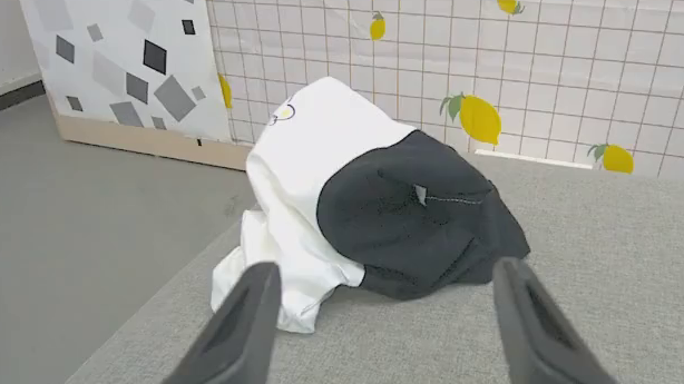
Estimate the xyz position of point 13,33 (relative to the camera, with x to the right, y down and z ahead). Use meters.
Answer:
(-1.006, -0.486, 1.734)

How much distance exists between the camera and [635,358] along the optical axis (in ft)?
0.921

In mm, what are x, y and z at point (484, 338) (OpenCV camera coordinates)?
(82, 84, 303)

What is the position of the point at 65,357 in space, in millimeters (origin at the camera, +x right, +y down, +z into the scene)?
(-417, 249, 812)

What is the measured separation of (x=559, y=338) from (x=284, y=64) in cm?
109.9

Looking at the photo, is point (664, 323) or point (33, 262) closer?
point (664, 323)

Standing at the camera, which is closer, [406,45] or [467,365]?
[467,365]

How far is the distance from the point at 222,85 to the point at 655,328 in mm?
1066

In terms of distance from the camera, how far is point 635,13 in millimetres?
850

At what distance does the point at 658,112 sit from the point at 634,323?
0.727 meters

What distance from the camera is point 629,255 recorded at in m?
0.360

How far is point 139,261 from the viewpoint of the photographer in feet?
3.362

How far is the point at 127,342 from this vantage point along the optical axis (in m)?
0.348

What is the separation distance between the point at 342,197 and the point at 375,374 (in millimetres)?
99

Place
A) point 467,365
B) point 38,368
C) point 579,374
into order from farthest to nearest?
point 38,368 > point 467,365 > point 579,374

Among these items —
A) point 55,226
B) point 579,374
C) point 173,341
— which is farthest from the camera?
point 55,226

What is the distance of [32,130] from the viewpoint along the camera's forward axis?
165.0 centimetres

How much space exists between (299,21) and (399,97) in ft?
0.788

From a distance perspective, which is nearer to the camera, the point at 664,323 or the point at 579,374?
the point at 579,374

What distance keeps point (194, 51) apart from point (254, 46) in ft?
0.492

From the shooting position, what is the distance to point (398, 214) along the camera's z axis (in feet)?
1.042

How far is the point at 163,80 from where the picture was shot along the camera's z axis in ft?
4.183

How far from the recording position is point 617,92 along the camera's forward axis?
0.910 m
